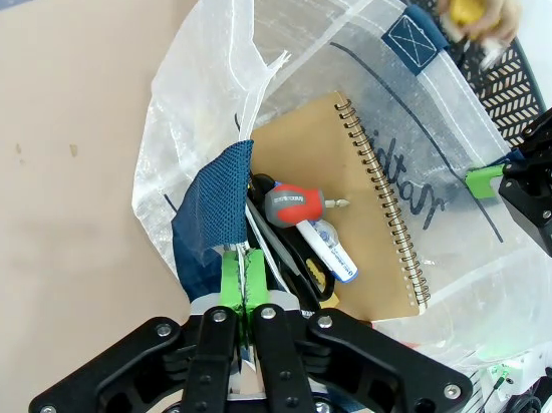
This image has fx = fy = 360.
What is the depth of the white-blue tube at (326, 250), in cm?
23.5
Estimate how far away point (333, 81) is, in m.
0.203
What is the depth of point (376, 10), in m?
0.166
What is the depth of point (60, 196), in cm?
30.7
